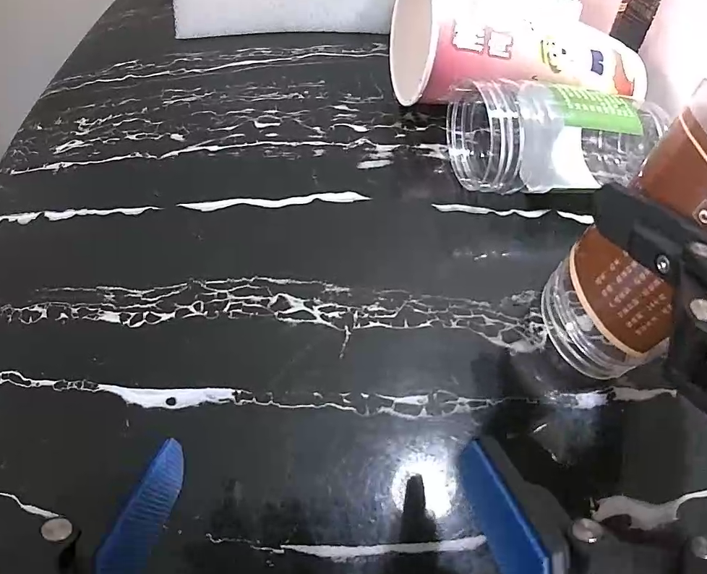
Compute the depth of pixel column 63, row 378 in camera coordinates. (Unit: cm)
16.0
Can you tell me whether pixel column 115, row 35 or pixel column 116, row 228 is closer to the camera?
pixel column 116, row 228
From where the camera sits, does pixel column 118, row 463 lie nearer than pixel column 262, row 196? Write 1 for yes and 0 for no.
1
Pixel column 282, row 6 vs pixel column 630, row 525, which is nearer the lens?
pixel column 630, row 525
Q: distance between pixel column 116, row 228 and pixel column 282, row 6? (Unit: cm)
21.5
